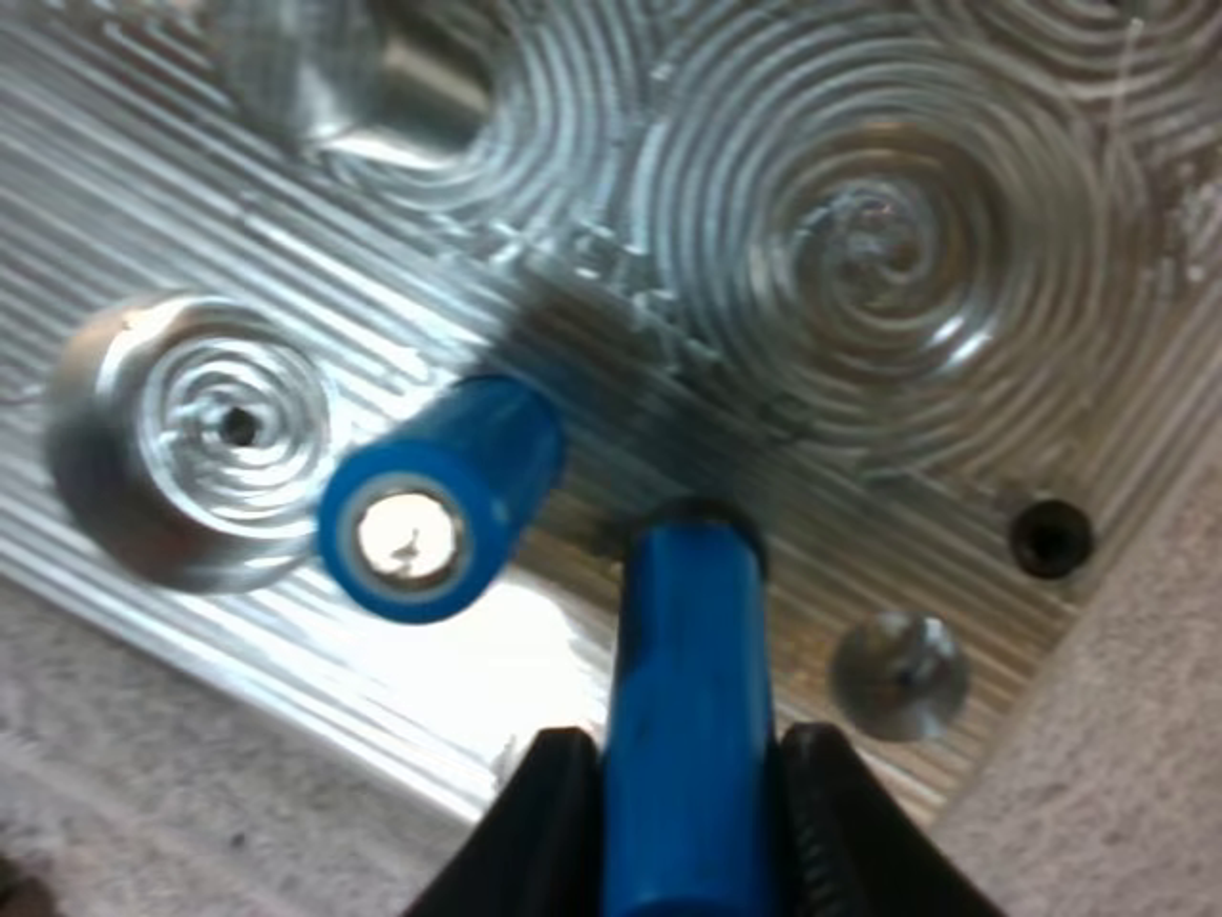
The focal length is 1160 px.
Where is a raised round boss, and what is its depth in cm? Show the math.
Location: (201, 438)
Endpoints: (187, 295), (187, 593)
Apparent size = 593 - 295 = 298 px
Physical size ≈ 4.1 cm
Depth = focal length × physical size / apparent size = 1160 × 4.1 / 298 = 16.0 cm
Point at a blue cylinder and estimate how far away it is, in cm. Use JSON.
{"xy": [690, 686], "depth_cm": 11.1}
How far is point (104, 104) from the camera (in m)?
0.146
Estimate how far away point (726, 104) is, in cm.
14.2
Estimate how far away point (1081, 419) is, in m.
0.148
